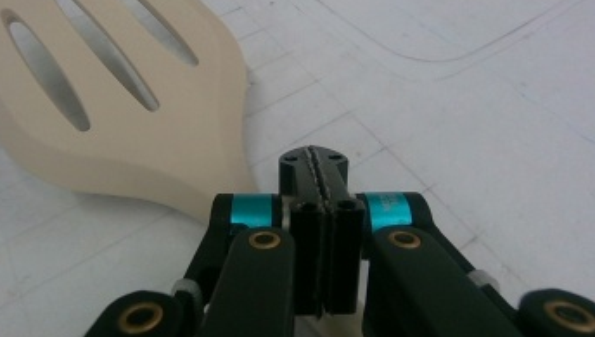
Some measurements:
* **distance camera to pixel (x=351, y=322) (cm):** 9.2
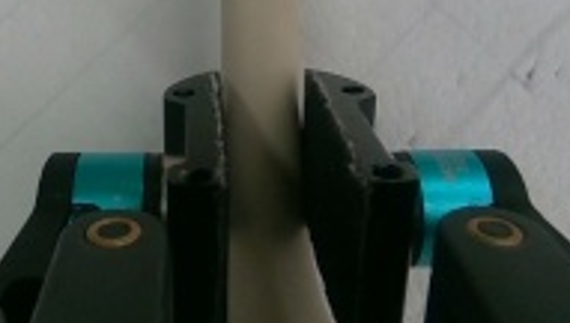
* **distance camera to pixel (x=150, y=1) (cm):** 12.6
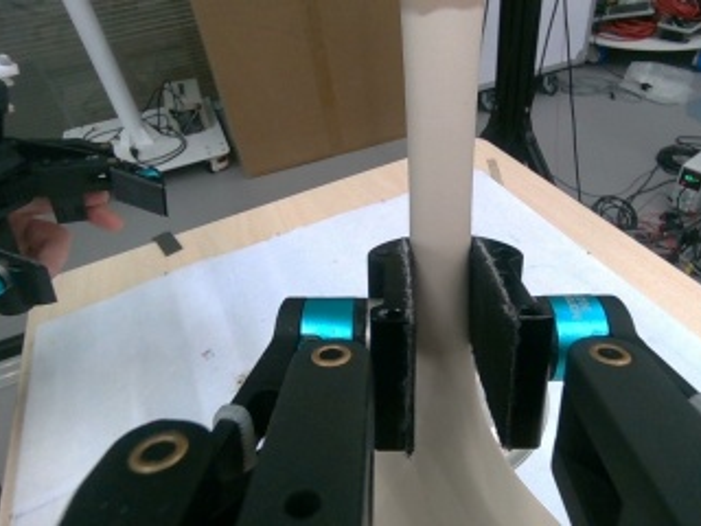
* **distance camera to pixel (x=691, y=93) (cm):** 207.1
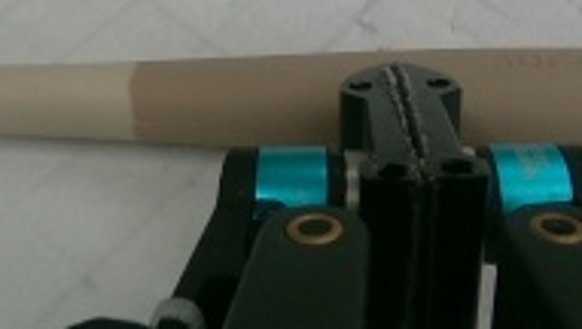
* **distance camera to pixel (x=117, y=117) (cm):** 10.7
